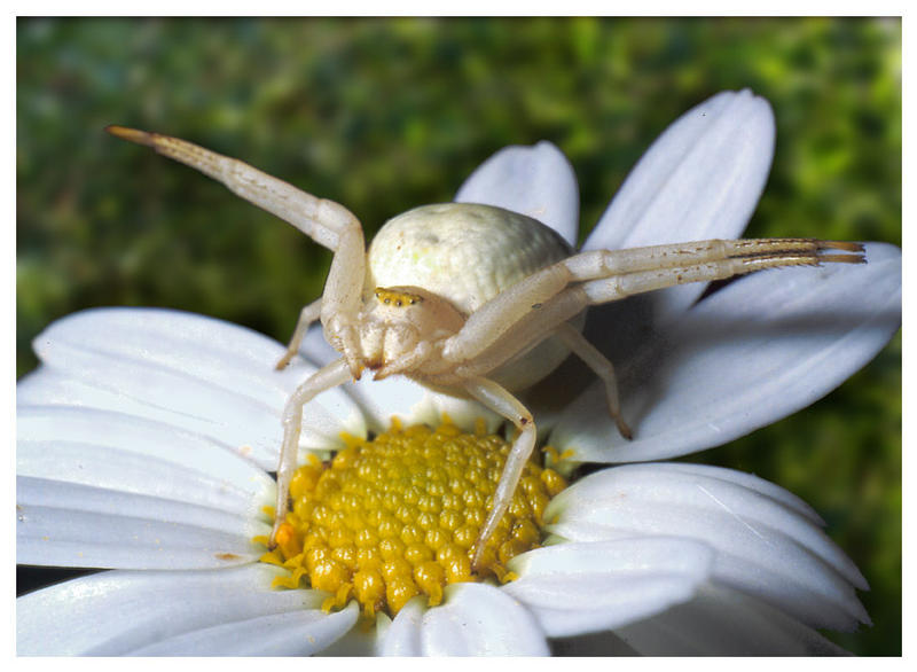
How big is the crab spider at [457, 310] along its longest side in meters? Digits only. 0.024
